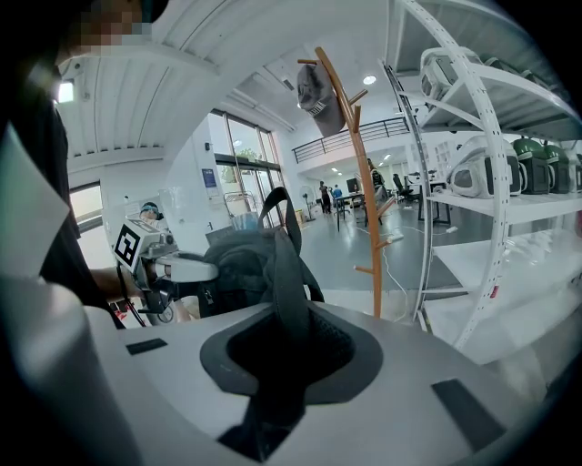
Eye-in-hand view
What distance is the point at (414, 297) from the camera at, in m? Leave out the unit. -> 0.82
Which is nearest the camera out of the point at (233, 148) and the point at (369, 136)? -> point at (233, 148)
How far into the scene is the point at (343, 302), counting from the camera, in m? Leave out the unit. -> 1.08
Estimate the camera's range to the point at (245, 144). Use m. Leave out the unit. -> 4.15
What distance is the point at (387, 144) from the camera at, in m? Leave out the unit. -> 4.06
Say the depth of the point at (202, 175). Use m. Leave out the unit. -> 2.58
